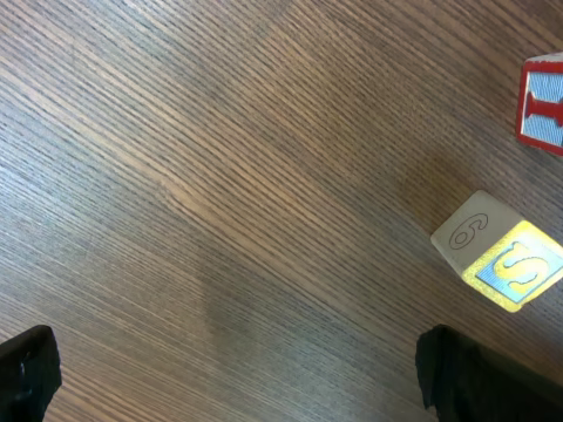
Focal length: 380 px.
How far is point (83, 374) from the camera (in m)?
0.216
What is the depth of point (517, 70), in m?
0.139
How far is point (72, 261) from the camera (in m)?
0.186
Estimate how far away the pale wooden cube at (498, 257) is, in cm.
13.4
